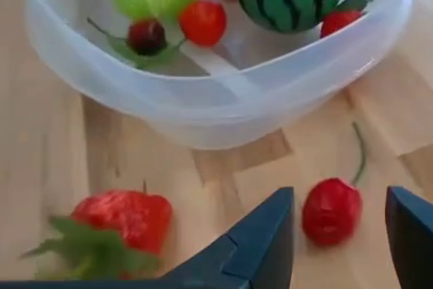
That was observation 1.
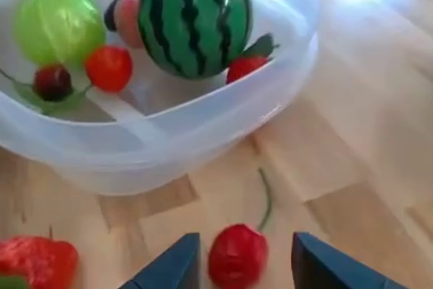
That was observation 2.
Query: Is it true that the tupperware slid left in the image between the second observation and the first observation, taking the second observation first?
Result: no
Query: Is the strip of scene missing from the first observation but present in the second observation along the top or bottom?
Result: top
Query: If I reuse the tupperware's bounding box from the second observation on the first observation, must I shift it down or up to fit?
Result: up
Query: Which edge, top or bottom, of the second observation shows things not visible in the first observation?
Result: top
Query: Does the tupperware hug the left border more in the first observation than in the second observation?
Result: no
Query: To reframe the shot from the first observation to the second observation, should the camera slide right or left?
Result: right
